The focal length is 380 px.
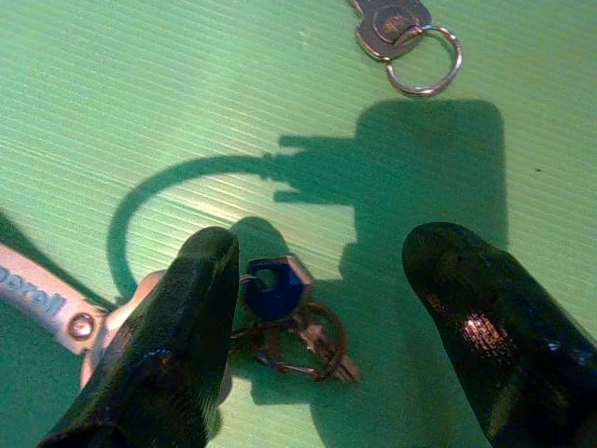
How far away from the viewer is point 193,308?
66mm

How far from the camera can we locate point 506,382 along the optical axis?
0.064 m

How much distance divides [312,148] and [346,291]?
0.153 feet

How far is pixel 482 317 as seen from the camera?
0.070m

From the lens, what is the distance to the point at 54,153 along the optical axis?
0.394 ft

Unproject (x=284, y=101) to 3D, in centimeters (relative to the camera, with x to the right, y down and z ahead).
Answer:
(-0.4, -3.9, 12.3)

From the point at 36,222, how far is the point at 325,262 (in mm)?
91

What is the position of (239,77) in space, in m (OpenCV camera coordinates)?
(-0.019, -0.047, 0.123)

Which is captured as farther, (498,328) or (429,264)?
(429,264)

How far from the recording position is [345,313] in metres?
0.117

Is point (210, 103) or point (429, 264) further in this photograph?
point (210, 103)

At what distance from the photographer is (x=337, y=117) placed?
0.402 ft

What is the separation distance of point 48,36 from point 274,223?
0.095m

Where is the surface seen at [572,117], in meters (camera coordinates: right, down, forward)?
(0.090, -0.034, 0.123)

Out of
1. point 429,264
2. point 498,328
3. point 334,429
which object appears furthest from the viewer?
point 334,429

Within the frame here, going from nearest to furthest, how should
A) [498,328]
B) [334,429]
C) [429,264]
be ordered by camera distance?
[498,328] → [429,264] → [334,429]

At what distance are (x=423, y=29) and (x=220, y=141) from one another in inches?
2.90

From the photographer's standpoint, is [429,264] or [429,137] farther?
[429,137]

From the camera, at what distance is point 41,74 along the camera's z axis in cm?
12.1

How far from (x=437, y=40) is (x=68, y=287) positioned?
13.7 centimetres

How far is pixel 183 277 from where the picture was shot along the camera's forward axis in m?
0.073

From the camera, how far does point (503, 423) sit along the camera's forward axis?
0.066m
